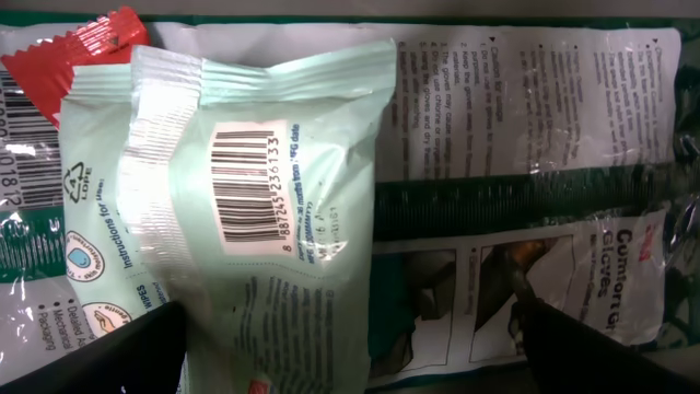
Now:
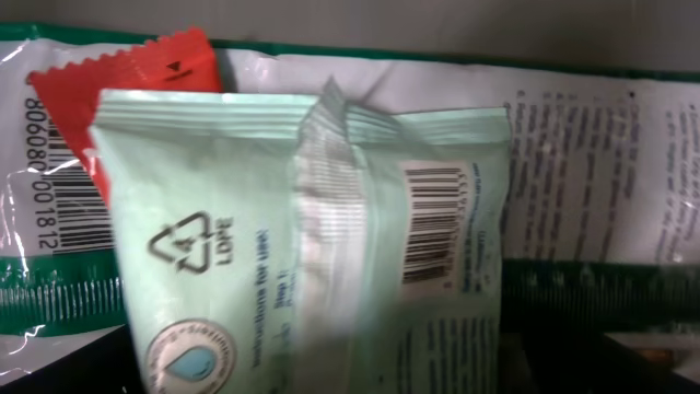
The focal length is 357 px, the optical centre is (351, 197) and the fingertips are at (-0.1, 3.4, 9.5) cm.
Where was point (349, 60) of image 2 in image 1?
[258, 26]
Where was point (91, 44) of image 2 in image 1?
[34, 25]
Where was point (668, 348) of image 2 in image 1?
[541, 239]
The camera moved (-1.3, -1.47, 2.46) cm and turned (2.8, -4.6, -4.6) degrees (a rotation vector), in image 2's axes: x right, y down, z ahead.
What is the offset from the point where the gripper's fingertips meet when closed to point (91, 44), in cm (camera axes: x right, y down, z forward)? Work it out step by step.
Match in image 1: (34, 25)
Lens distortion: small, but there's too little parallax to triangulate reliably
Depth ~ 8.6 cm
Right of the camera ~ -6.4 cm
Down from the camera ~ -3.7 cm
Offset = (right, down, depth) - fingertips = (-6.4, -3.7, 8.6) - (-0.1, 3.4, 9.5) = (-6.3, -7.1, -0.9) cm
Between the fingers? no
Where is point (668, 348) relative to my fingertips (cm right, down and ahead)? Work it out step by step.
Match in image 1: (541, 239)
Lens distortion: small
With the camera's turn undone = (541, 239) rotated by (-2.8, 4.6, 4.6) degrees = (576, 276)
Parallax in x = 576 - 668 = -92 px
Pixels from centre = 576 - 351 = 225 px
Depth = (focal length * move right - pixels from centre * move ahead) / parallax = (357 * (-1.3) - 225 * 2.46) / (-92) = (-464.1 - 553.5) / (-92) = -1017.6 / (-92) = 11.1 cm
Right of the camera ~ 10.0 cm
Down from the camera ~ 4.8 cm
Offset = (right, down, depth) - fingertips = (10.0, 4.8, 11.1) - (-0.1, 3.4, 9.5) = (10.1, 1.4, 1.6) cm
Between the fingers? no
